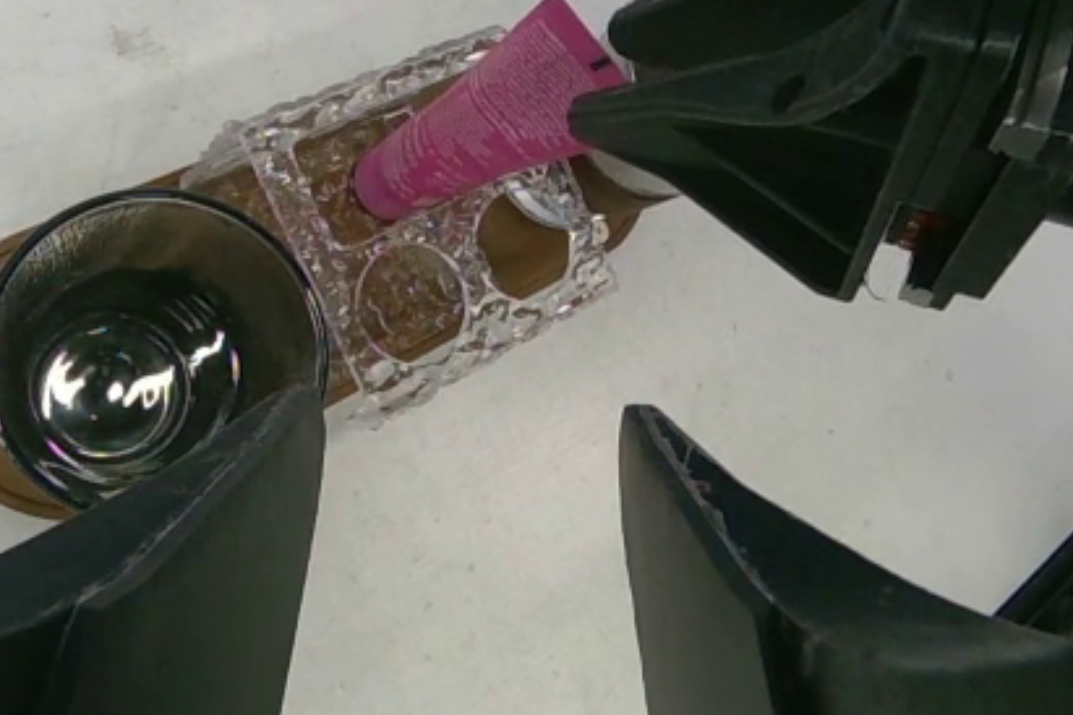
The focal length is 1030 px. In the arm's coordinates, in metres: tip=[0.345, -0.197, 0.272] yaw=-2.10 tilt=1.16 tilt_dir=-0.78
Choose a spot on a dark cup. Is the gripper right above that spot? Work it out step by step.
Dark cup: pixel (150, 317)
Going straight down, the gripper lands at: (145, 478)
Gap right in the image ≈ -0.017 m
Gap up in the image ≈ 0.043 m
Image right, in the arm's axes = (cos(yaw), sin(yaw)) = (cos(-2.10), sin(-2.10)) = (-0.505, -0.863)
Image up, in the arm's axes = (-sin(yaw), cos(yaw)) = (0.863, -0.505)
Move = gap right × image right + gap up × image up = -0.017 × (-0.505, -0.863) + 0.043 × (0.863, -0.505) = (0.046, -0.007) m
New position = tip + move = (0.345, -0.197) + (0.046, -0.007) = (0.391, -0.204) m
Distance to move = √(0.046² + (-0.007)²) = 0.047 m
Lined up (within 0.02 m)? 0.047 ≥ 0.02, so no
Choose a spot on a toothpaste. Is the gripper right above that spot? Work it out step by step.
Toothpaste: pixel (497, 123)
Going straight down, the gripper lands at: (145, 478)
Gap right in the image ≈ 0.067 m
Gap up in the image ≈ 0.101 m
Image right, in the arm's axes = (cos(yaw), sin(yaw)) = (cos(-2.10), sin(-2.10)) = (-0.505, -0.863)
Image up, in the arm's axes = (-sin(yaw), cos(yaw)) = (0.863, -0.505)
Move = gap right × image right + gap up × image up = 0.067 × (-0.505, -0.863) + 0.101 × (0.863, -0.505) = (0.053, -0.109) m
New position = tip + move = (0.345, -0.197) + (0.053, -0.109) = (0.398, -0.306) m
Distance to move = √(0.053² + (-0.109)²) = 0.121 m
Lined up (within 0.02 m)? 0.121 ≥ 0.02, so no
